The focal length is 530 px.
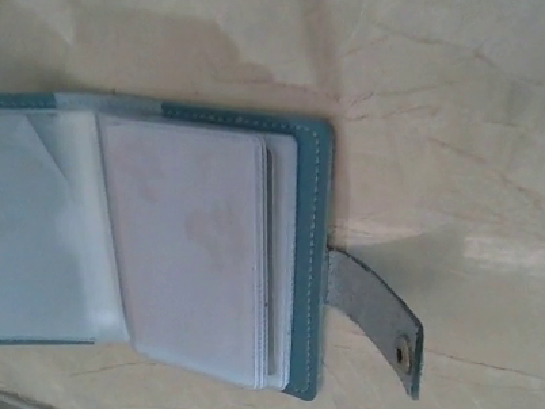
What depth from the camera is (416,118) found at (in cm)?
14.4

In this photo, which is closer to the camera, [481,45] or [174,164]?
[481,45]

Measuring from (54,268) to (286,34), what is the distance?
0.128 m

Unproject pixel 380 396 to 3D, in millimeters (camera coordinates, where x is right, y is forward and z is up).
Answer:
(38, 183, -68)

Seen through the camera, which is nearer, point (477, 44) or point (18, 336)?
point (477, 44)

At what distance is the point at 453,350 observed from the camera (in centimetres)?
16.4

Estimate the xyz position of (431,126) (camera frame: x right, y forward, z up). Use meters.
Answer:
(0.043, 0.143, 0.021)

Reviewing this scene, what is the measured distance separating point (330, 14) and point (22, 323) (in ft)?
0.560

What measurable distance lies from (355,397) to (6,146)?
0.152 metres

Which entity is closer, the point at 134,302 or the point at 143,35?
the point at 143,35

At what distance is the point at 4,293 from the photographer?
21.2 centimetres

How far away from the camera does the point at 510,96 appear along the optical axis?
0.133 m

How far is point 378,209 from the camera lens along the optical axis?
0.520 ft

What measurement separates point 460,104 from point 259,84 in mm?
58

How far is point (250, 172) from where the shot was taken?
160 millimetres

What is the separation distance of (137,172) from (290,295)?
64mm

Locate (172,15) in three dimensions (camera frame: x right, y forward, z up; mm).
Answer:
(-30, 165, 57)

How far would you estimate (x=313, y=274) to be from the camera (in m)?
0.170

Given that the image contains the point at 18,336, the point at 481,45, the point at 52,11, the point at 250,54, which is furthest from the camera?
the point at 18,336

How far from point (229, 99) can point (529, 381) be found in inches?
4.96

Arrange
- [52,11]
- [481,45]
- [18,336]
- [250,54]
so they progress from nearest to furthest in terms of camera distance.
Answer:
1. [481,45]
2. [250,54]
3. [52,11]
4. [18,336]

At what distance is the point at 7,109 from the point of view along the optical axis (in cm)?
18.4

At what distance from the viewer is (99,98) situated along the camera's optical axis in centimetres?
18.5
